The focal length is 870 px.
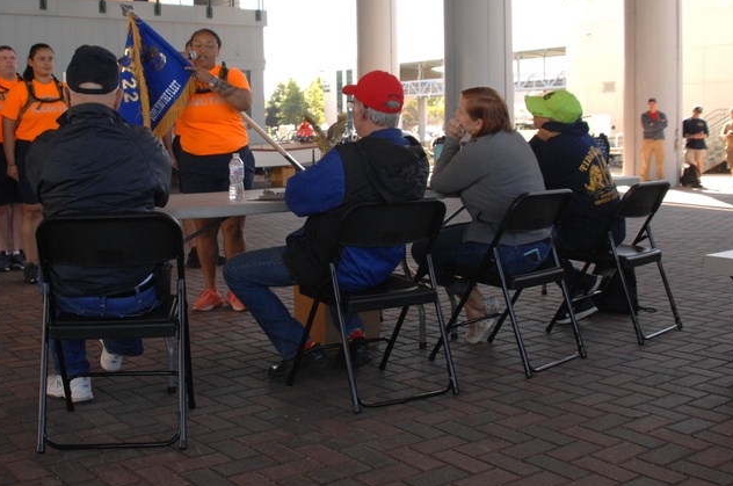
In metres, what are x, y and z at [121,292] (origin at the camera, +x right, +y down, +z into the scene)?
(-0.98, 0.20, 3.43)

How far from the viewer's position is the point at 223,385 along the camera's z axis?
4071 millimetres

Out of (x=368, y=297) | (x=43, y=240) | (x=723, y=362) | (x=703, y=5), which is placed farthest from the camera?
(x=703, y=5)

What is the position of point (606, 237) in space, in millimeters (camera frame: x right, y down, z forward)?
(1329, -37, 5021)

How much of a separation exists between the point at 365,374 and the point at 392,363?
0.82 feet

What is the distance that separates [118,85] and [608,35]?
3573cm

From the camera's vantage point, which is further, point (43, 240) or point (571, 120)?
point (571, 120)

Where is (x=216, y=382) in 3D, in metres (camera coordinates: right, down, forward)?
(-0.71, 0.66, 4.13)

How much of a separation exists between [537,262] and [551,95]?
3.32ft

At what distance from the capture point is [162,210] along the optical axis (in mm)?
3757

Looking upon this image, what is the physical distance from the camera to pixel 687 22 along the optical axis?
113 feet

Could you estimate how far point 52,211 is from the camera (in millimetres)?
3404

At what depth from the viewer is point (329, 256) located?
3.68m

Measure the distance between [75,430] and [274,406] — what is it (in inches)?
32.8

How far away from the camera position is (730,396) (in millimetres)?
3963

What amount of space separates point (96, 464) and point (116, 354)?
3.15 feet

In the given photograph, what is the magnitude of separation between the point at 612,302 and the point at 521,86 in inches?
1914

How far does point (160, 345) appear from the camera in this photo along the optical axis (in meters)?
4.87

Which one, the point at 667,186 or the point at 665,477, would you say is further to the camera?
the point at 667,186

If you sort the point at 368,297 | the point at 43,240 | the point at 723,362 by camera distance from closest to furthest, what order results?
the point at 43,240 < the point at 368,297 < the point at 723,362

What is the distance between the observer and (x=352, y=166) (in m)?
3.68

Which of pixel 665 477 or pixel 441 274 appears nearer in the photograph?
pixel 665 477

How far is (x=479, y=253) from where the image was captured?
448 cm
